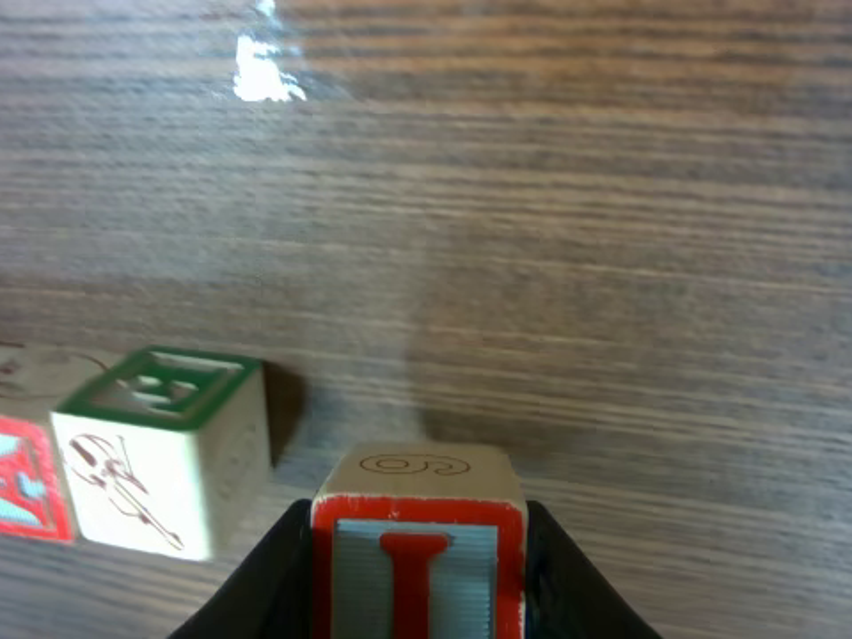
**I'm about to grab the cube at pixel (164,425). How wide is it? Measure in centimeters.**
3.9 cm.

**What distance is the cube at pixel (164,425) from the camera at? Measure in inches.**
4.0 in.

